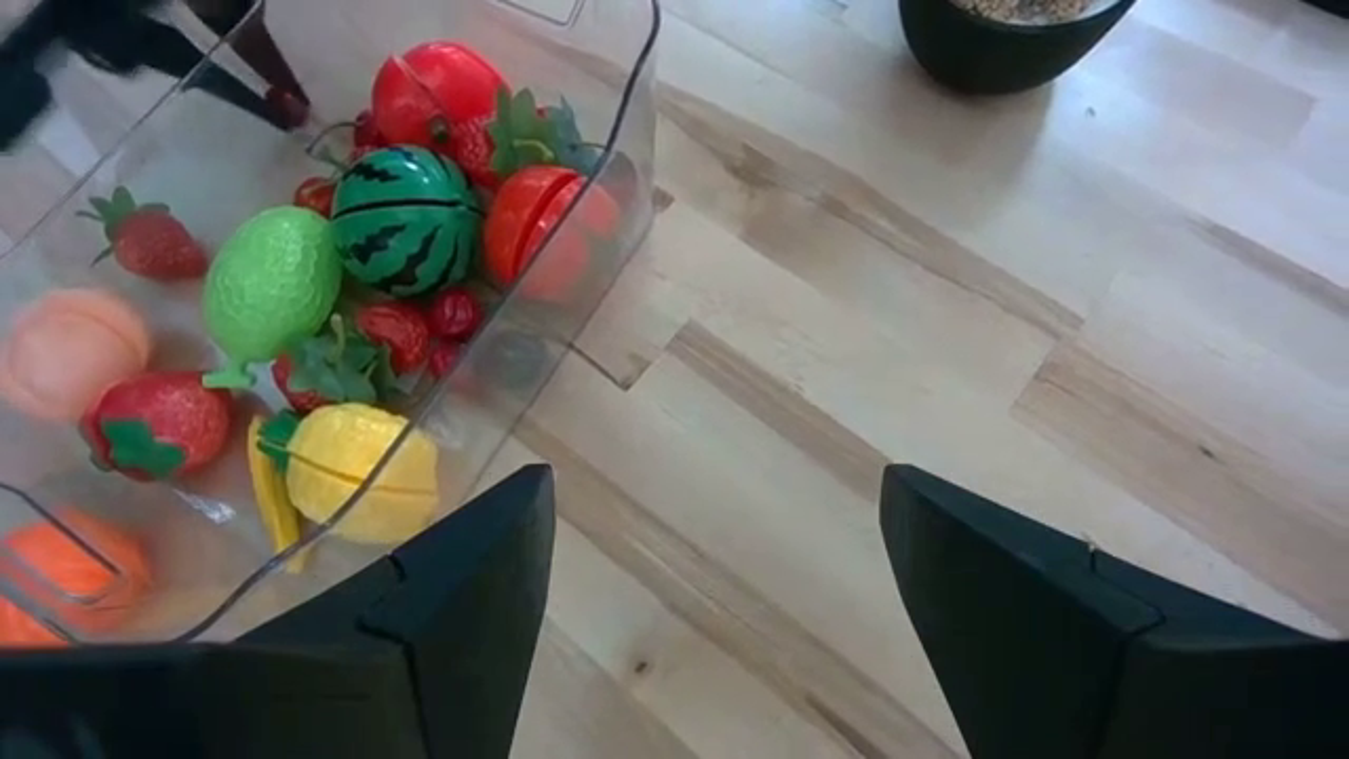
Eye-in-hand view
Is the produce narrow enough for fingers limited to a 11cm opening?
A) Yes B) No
A
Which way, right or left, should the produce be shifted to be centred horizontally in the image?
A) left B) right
B
